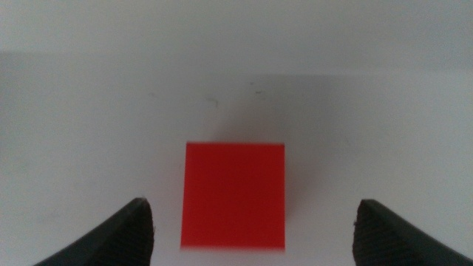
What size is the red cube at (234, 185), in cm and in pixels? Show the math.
Real size ≈ 5.0 cm
Opposite edges: (233, 247), (235, 143)
Size in the image = √((235 − 233)² + (247 − 143)²) = 104 px
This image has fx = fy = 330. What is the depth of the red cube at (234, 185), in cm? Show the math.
Depth = focal length × real size ÷ size in the image = 330 × 5.0 ÷ 104 = 15.9 cm
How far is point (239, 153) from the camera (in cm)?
16.6
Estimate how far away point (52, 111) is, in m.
0.22
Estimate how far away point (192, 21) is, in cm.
23.2
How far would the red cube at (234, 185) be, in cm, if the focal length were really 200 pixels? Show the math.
Depth = focal length × real size ÷ size in the image = 200 × 5.0 ÷ 104 = 9.6 cm
